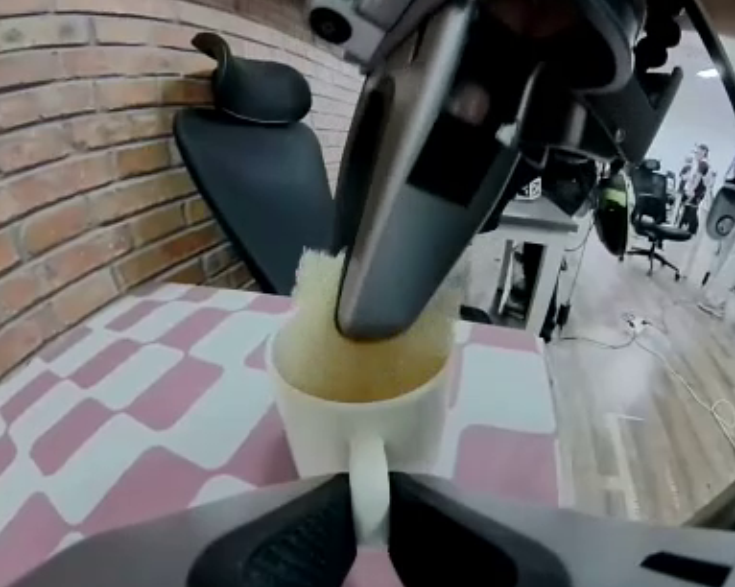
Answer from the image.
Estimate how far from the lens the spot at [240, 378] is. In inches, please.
9.3 inches
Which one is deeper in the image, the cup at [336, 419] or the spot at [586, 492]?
the spot at [586, 492]
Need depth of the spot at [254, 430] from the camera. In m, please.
0.187 meters
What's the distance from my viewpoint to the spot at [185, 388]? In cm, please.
22.8 centimeters
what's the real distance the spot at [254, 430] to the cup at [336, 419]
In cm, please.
12.0 centimeters
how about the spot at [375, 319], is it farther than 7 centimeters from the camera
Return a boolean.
true
